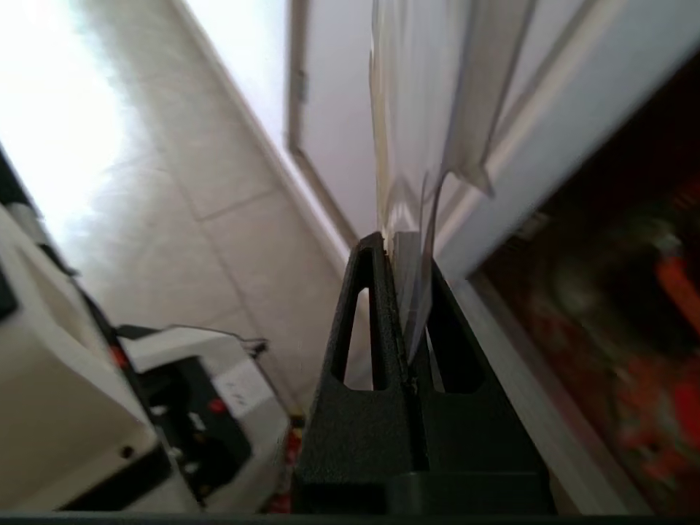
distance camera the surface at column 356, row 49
33.5 inches
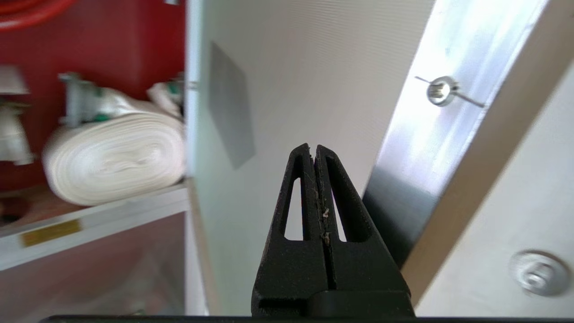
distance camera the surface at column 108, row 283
28.7 inches
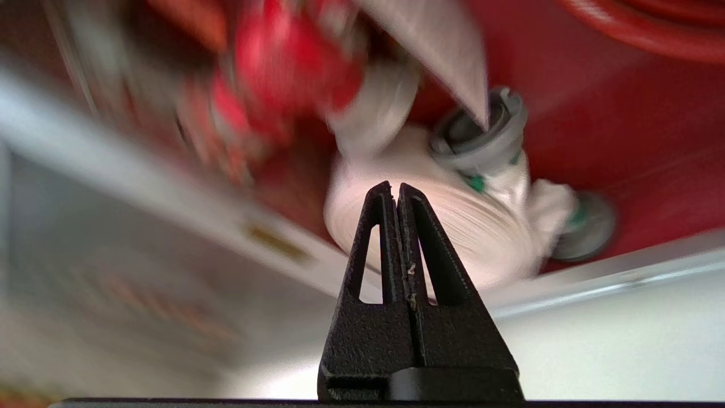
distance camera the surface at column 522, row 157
15.7 inches
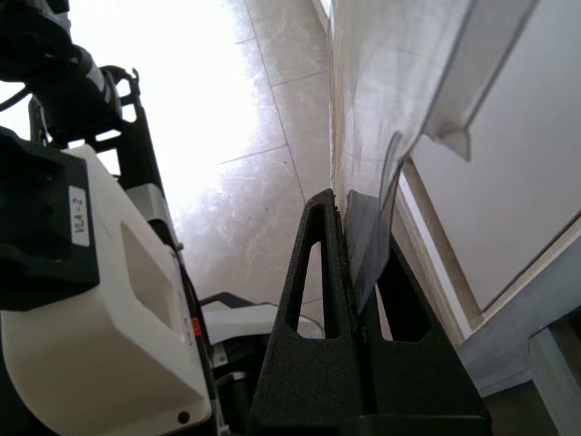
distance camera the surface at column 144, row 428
17.2 inches
